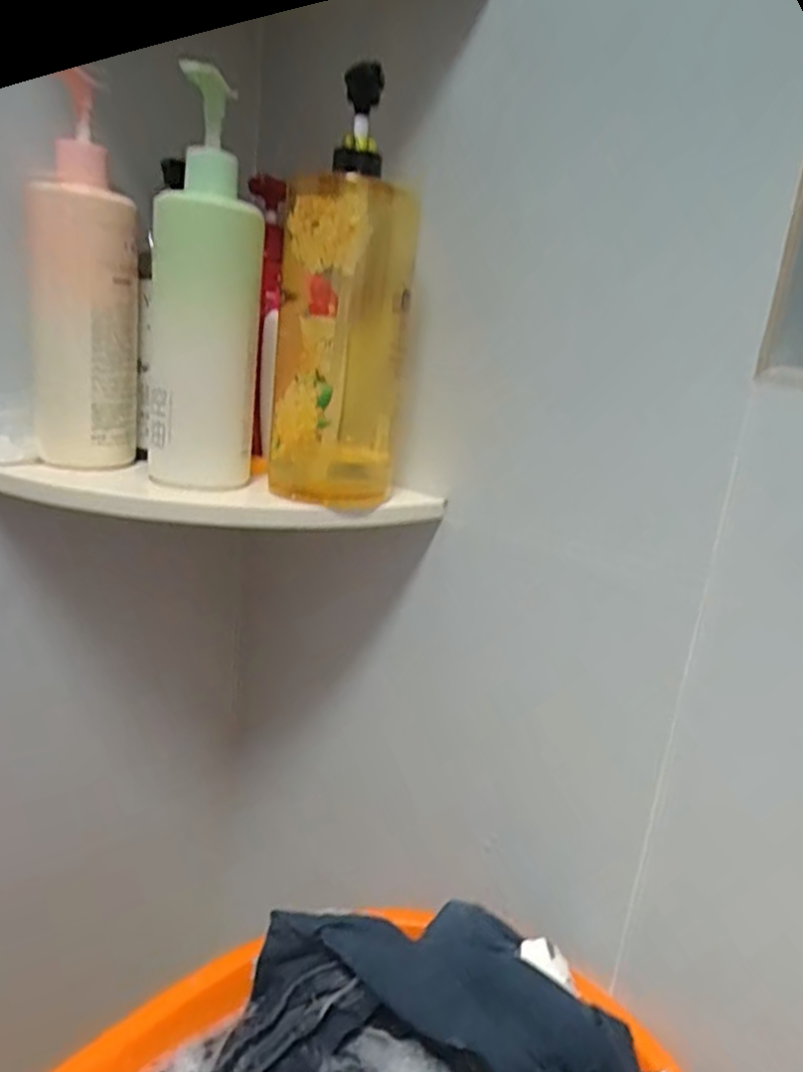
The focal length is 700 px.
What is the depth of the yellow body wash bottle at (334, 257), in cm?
50.8
